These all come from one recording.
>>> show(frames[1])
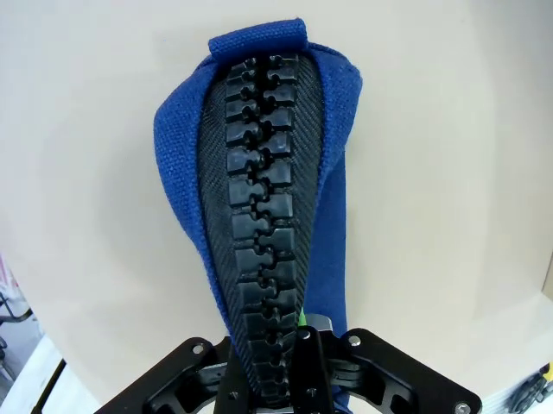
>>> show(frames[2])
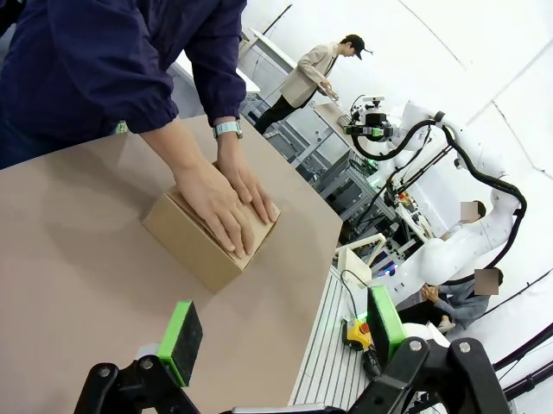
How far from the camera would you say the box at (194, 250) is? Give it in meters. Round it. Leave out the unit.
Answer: 0.51
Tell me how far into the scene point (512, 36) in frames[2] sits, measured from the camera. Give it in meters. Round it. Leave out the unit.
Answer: 2.81
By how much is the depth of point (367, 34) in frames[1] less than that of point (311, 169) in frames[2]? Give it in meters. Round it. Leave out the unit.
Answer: 3.26
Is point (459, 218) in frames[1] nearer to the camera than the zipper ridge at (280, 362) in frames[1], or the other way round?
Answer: zipper ridge at (280, 362) in frames[1]
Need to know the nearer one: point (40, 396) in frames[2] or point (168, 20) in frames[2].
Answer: point (40, 396) in frames[2]
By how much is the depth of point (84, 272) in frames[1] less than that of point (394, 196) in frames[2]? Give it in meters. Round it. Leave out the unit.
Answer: 2.50
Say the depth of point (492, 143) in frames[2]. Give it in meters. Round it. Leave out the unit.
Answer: 3.55
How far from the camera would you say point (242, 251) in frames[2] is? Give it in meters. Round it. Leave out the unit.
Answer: 0.51
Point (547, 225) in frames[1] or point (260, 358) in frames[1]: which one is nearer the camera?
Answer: point (260, 358) in frames[1]
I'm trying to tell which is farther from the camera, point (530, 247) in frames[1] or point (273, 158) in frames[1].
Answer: point (530, 247) in frames[1]
